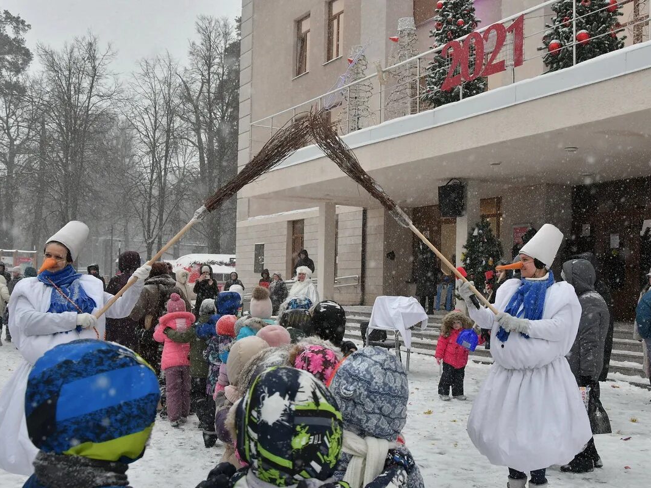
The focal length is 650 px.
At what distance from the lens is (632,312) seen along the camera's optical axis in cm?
1328

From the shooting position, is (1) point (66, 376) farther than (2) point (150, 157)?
No

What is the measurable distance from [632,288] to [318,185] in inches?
282

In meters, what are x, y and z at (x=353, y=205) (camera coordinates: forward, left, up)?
(19.40, -0.84, 1.15)

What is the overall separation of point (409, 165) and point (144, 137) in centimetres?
2605

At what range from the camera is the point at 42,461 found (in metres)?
1.54

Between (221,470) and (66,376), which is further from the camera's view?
(221,470)

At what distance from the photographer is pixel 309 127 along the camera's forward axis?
154 inches

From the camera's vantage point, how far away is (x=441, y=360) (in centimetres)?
944

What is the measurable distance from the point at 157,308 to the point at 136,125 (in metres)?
29.8

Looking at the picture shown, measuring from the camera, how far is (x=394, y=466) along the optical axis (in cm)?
229

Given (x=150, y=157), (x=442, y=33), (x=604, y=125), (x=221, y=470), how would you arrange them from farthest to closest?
(x=150, y=157)
(x=442, y=33)
(x=604, y=125)
(x=221, y=470)

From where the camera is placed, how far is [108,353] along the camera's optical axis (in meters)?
1.57

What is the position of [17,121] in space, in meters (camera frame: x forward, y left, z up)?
(30.94, 14.65, 5.82)

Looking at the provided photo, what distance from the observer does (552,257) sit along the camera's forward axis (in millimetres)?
4205

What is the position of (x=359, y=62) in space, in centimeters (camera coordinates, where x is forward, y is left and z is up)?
(1867, -99, 525)

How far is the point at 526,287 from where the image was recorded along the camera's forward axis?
4169 mm

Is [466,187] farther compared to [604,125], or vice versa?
[466,187]

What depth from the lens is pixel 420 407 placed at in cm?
780

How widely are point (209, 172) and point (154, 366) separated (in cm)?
3091

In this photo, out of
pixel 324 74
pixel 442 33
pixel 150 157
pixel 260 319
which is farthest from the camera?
pixel 150 157

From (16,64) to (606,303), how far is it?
112ft

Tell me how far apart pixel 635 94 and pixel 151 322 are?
6802 mm
